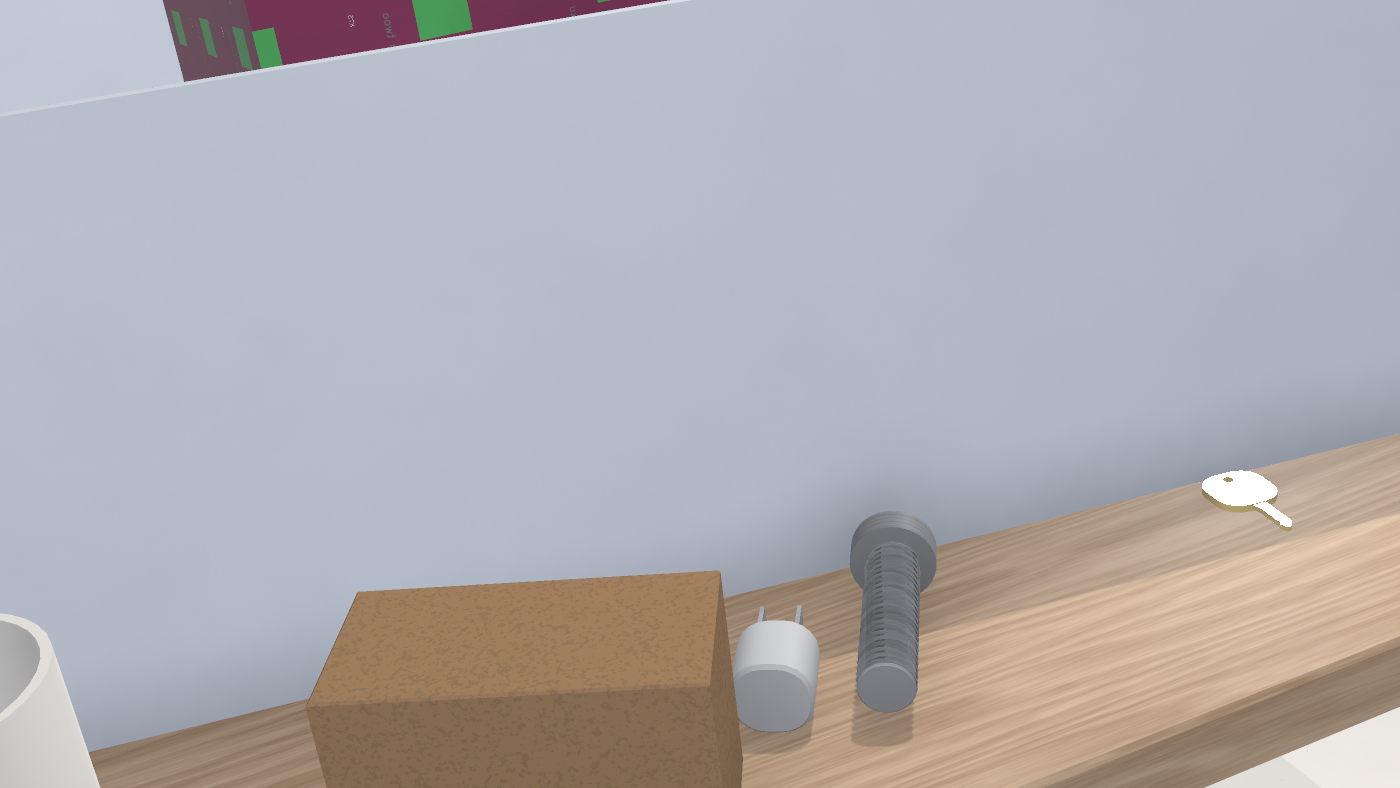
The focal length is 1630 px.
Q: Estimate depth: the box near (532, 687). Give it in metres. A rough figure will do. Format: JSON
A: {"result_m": 0.44}
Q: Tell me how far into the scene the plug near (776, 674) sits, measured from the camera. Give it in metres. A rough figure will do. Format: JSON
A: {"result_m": 0.52}
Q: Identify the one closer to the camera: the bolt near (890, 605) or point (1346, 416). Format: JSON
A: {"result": "bolt near (890, 605)"}
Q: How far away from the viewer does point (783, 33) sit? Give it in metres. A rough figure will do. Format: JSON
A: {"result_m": 0.52}
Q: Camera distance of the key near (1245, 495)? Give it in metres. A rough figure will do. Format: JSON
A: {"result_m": 0.62}
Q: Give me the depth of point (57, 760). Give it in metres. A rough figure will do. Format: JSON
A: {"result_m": 0.42}
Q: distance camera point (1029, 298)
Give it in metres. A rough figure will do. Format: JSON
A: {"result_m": 0.59}
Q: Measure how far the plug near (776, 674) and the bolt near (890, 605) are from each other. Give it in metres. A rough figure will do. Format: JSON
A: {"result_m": 0.05}
